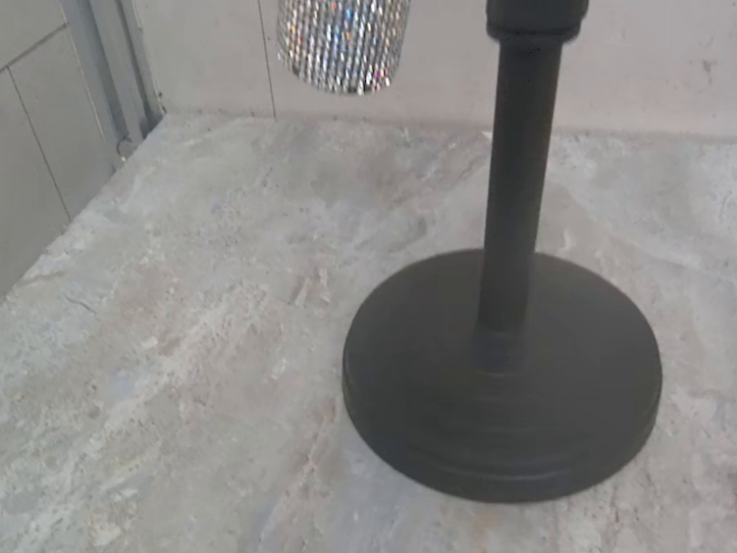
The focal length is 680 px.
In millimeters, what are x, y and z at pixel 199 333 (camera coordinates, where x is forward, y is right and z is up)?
(278, -69, -23)

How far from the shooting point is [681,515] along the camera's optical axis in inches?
7.71

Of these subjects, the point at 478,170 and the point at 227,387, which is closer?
the point at 227,387

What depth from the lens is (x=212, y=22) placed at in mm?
457

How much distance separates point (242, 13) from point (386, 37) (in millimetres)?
254

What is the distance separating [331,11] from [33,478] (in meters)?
0.168

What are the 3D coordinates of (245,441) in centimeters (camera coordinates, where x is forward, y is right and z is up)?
(23.2, -4.3, -5.4)

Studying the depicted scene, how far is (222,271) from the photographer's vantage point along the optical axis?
31.2 centimetres

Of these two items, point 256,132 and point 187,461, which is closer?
point 187,461

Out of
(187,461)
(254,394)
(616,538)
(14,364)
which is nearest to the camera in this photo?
(616,538)

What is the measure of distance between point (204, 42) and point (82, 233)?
0.165 meters

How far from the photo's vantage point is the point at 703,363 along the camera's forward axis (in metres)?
0.246

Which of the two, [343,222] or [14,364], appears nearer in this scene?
[14,364]

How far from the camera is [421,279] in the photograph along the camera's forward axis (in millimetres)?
277

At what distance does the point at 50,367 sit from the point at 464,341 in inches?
6.38

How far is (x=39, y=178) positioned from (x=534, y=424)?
31.2 cm

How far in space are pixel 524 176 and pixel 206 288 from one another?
0.153 metres

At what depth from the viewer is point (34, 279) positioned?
32.2 centimetres

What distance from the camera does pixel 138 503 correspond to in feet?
0.701

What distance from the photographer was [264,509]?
0.208m

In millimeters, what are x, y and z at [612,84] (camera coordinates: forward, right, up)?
(412, 138, 97)

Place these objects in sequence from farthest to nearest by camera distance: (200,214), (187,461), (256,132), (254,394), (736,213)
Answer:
(256,132), (200,214), (736,213), (254,394), (187,461)

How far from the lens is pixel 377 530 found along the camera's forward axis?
0.199 metres
